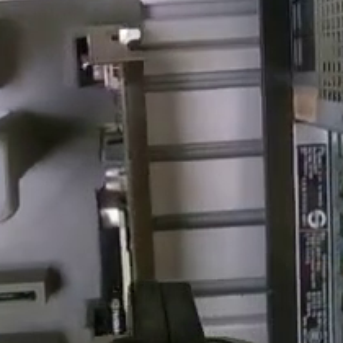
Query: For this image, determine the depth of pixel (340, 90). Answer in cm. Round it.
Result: The camera is 28 centimeters from pixel (340, 90).
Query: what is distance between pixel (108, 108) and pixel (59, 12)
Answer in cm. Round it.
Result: About 6 centimeters.
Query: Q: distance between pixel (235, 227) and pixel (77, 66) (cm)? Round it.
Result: About 13 centimeters.
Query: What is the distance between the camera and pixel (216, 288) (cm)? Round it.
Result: Close to 38 centimeters.
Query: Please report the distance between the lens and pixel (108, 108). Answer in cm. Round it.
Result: Its depth is about 35 centimeters.
